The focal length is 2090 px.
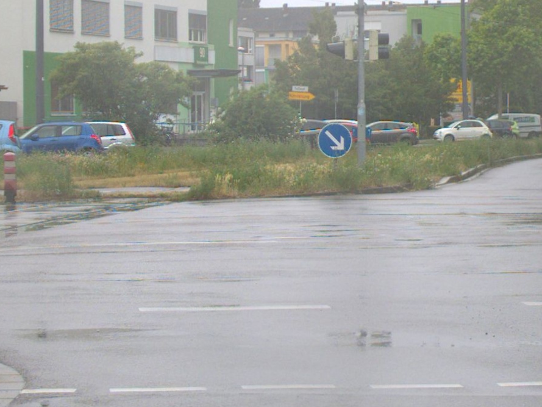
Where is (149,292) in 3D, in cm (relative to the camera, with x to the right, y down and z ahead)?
(-98, 71, 1686)

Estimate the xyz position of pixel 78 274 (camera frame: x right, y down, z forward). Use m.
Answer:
(-1.73, 0.63, 18.82)

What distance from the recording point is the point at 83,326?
47.4ft

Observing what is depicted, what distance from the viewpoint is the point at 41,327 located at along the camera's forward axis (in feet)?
47.7

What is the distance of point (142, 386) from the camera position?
11406 mm

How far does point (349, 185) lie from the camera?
3530 centimetres

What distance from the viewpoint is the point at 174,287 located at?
17626mm

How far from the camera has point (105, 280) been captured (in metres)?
18.2

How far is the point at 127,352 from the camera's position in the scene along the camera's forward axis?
501 inches

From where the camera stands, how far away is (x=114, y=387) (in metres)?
11.3

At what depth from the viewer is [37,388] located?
11285 millimetres
